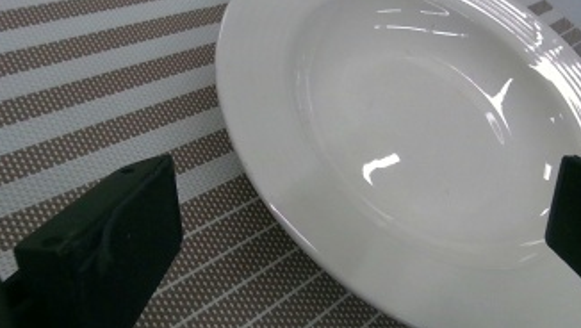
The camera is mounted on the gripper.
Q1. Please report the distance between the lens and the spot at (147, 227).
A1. Close to 7.9 cm.

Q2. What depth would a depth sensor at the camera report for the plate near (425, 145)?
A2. 18.5 cm from the camera.

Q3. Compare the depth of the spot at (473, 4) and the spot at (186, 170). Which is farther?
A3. The spot at (473, 4), it's more distant.

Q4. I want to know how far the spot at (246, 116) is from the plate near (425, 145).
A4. It's about 9.7 cm.

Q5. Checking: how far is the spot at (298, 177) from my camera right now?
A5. I'd estimate 12.8 cm.

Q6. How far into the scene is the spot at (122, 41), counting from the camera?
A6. I'd say 17.8 cm.

